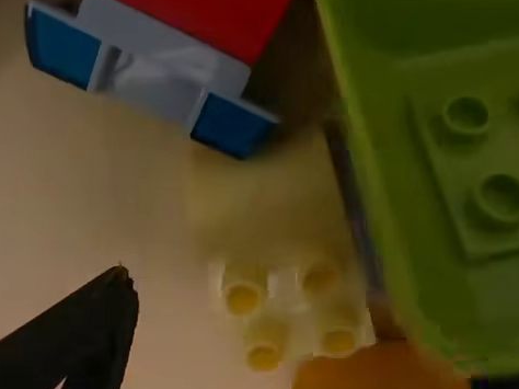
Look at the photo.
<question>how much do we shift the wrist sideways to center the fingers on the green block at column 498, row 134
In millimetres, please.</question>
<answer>right by 39</answer>
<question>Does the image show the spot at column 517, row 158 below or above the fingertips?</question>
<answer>above</answer>
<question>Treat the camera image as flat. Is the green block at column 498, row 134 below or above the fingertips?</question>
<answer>above</answer>
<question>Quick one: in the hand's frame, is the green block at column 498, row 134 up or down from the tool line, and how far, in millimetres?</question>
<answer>up by 38</answer>
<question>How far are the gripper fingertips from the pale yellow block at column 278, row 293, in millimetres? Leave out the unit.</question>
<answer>4</answer>
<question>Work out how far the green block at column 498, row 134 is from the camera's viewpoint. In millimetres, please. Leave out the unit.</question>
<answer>80</answer>
